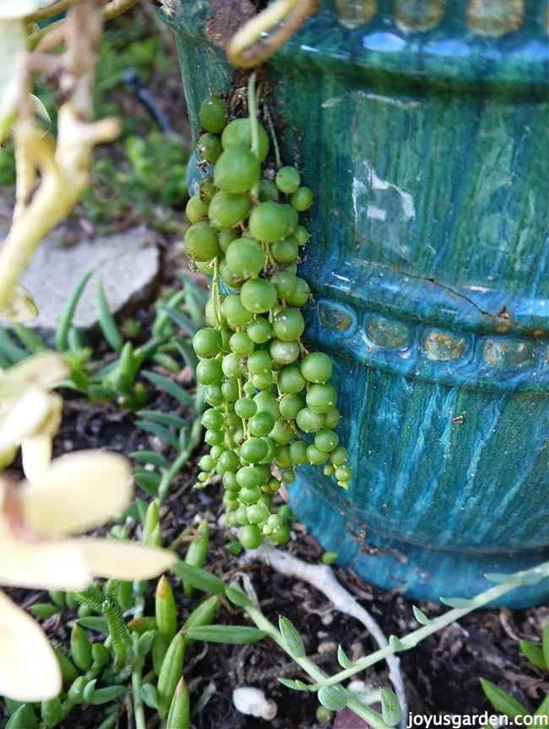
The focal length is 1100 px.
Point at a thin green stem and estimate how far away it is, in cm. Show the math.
Location: (435, 626)
Endpoints: (323, 685), (548, 563)
Span in pixels = √((548 − 323)² + (685 − 563)²) = 256 px
Physical span ≈ 7.7 cm
Depth = focal length × physical span ÷ span in pixels = 1100 × 7.7 ÷ 256 = 33.1 cm
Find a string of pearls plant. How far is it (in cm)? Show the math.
Location: (255, 328)
Endpoints: (252, 78), (275, 541)
Span in pixels = √((275 − 252)² + (541 − 78)²) = 464 px
Physical span ≈ 12.1 cm
Depth = focal length × physical span ÷ span in pixels = 1100 × 12.1 ÷ 464 = 28.7 cm
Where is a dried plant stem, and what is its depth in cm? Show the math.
Location: (339, 603)
Endpoints: (276, 549), (406, 715)
Span in pixels = √((406 − 276)² + (715 − 549)²) = 211 px
Physical span ≈ 7.4 cm
Depth = focal length × physical span ÷ span in pixels = 1100 × 7.4 ÷ 211 = 38.6 cm
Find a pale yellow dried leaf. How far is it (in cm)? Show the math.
Location: (78, 493)
Endpoints: (24, 517), (130, 469)
Span in pixels = √((130 − 24)² + (517 − 469)²) = 116 px
Physical span ≈ 2.3 cm
Depth = focal length × physical span ÷ span in pixels = 1100 × 2.3 ÷ 116 = 21.8 cm
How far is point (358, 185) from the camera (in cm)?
27.3
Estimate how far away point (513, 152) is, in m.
0.257
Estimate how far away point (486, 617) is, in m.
0.388
